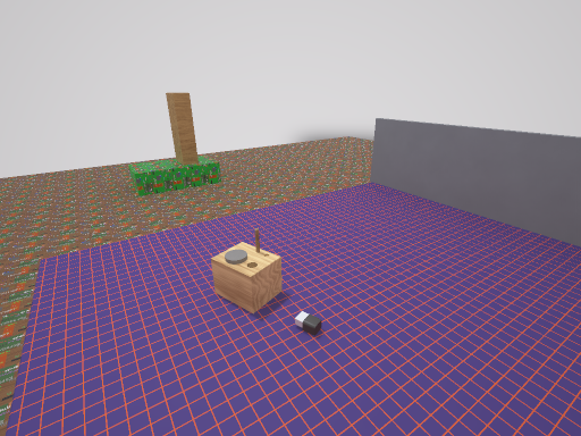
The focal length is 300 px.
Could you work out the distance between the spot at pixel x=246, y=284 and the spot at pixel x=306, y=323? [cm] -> 10.3cm
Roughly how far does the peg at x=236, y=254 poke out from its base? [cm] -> 0.7cm
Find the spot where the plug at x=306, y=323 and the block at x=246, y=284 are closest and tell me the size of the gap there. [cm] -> 6.7cm
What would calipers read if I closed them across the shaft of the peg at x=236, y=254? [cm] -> 3.5cm
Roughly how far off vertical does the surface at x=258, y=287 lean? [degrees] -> 0°
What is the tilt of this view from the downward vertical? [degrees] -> 67°
